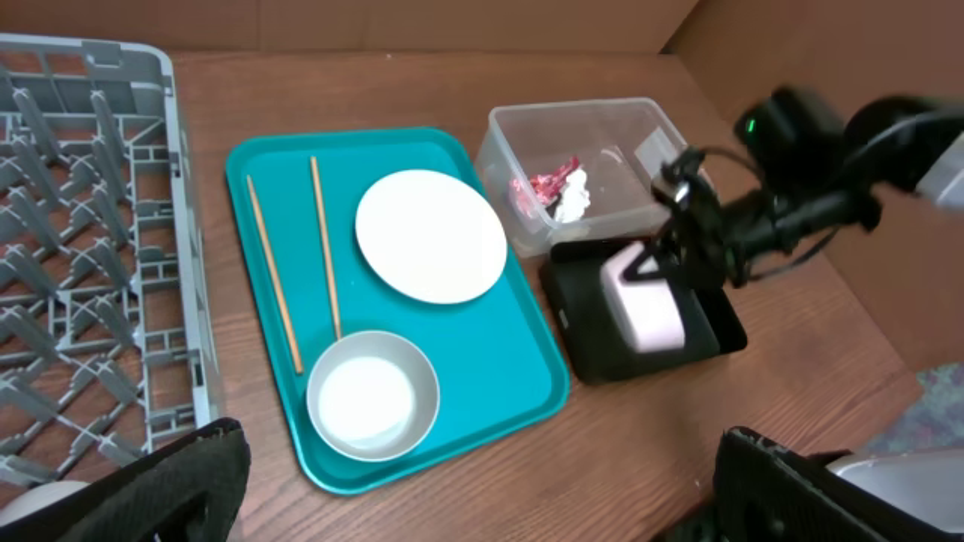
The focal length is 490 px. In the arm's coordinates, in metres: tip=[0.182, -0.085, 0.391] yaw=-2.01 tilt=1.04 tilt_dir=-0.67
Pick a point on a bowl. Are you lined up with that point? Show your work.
Bowl: pixel (372, 381)
Where the gripper would land if it went straight down: (309, 534)
Gap right in the picture ≈ 0.036 m
Gap up in the picture ≈ 0.136 m
Picture right, in the arm's axes = (cos(yaw), sin(yaw)) = (cos(-2.01), sin(-2.01)) = (-0.425, -0.905)
Picture up, in the arm's axes = (-sin(yaw), cos(yaw)) = (0.905, -0.425)
Move = gap right · picture right + gap up · picture up = 0.036 · (-0.425, -0.905) + 0.136 · (0.905, -0.425) = (0.108, -0.090) m
Goal = tip + move = (0.182, -0.085) + (0.108, -0.090) = (0.290, -0.175) m
Distance to move = √(0.108² + (-0.090)²) = 0.141 m
Lined up (within 0.02 m)? 0.141 ≥ 0.02, so no
